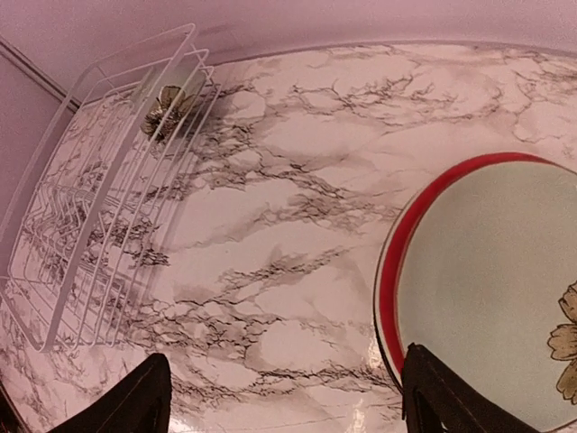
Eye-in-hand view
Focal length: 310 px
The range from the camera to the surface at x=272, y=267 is 28.4 cm.
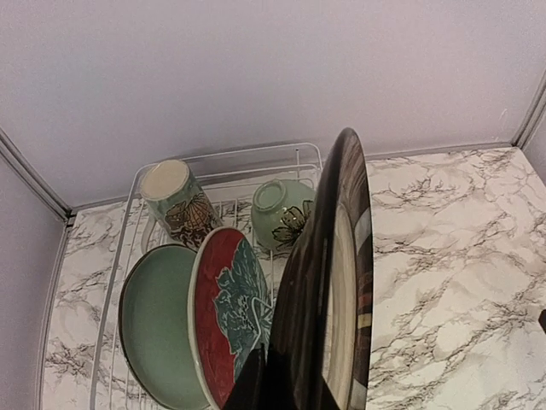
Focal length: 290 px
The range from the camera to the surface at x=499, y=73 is 41.7 cm.
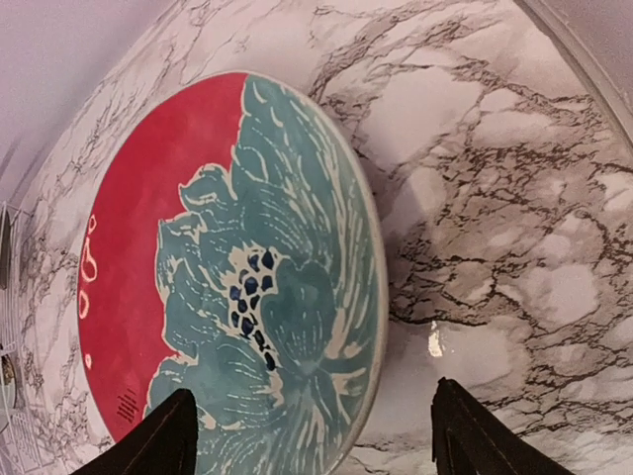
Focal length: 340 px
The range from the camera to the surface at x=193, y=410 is 9.4 cm.
